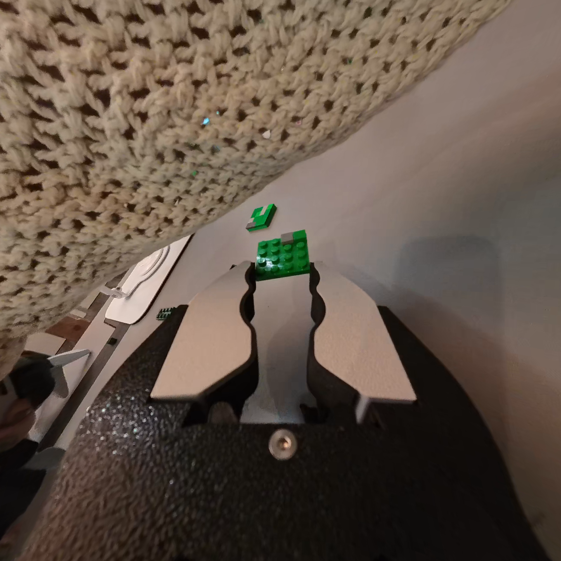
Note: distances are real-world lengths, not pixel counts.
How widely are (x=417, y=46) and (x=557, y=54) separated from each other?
0.670 feet

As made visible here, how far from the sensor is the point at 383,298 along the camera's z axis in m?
0.148

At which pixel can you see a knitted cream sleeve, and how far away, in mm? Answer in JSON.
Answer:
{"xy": [136, 121], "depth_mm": 67}

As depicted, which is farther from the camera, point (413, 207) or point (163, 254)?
point (163, 254)

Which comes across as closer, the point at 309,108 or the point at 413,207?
the point at 309,108

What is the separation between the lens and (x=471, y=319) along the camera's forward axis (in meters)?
0.116

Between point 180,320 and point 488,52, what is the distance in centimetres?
33.8

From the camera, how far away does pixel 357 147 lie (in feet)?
0.835

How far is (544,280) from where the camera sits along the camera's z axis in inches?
4.25

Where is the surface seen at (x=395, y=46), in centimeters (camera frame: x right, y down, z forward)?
(3.4, -7.0, 7.0)

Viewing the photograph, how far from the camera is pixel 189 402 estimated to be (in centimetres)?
6.2

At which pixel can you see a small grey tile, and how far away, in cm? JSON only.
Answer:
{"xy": [287, 237], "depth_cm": 14.7}

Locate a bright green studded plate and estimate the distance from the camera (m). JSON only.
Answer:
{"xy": [280, 256], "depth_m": 0.142}

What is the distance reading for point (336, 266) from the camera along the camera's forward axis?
18.4 centimetres

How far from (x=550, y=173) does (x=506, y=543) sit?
0.177 metres

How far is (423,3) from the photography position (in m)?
0.066

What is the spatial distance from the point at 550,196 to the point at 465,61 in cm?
19.5

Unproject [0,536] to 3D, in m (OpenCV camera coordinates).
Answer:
(-0.161, 0.147, 0.135)

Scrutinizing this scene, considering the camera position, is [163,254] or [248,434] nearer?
[248,434]

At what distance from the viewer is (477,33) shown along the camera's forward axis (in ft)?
0.773
